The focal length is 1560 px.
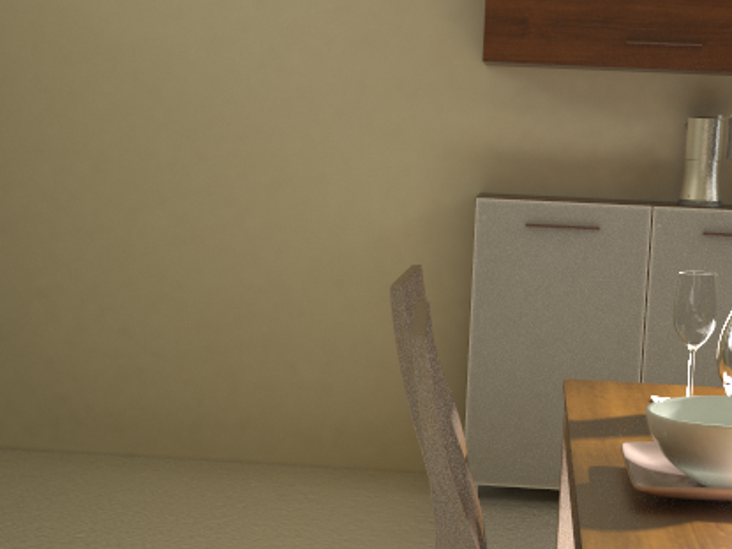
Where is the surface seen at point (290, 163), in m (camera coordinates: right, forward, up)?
(-0.27, 5.57, 0.39)

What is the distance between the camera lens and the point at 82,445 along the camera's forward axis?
226 inches

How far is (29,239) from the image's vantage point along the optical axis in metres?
5.69

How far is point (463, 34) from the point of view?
5.46 metres

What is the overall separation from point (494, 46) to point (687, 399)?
3091mm

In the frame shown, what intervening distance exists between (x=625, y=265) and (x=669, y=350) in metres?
0.32

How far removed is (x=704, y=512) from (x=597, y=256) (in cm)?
324

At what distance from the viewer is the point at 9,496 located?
5079 mm

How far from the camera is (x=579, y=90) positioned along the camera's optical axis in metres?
5.44

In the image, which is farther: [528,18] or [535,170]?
[535,170]

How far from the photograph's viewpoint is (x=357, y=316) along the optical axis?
5.59 metres

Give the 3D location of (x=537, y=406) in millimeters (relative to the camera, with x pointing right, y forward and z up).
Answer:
(574, 5212, -444)

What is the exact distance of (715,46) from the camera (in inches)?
198

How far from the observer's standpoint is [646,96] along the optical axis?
5.41 meters

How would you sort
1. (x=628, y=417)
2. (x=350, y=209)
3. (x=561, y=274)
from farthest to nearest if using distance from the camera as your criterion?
(x=350, y=209) > (x=561, y=274) > (x=628, y=417)

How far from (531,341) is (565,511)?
90.7 inches

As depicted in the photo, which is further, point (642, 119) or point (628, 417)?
point (642, 119)

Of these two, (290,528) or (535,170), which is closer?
(290,528)

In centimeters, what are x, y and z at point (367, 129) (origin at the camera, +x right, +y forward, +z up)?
(1, 553, 50)

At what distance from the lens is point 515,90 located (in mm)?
5459

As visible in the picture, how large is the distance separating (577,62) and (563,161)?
18.5 inches

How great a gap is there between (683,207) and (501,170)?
2.28 feet

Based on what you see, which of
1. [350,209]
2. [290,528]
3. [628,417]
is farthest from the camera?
[350,209]
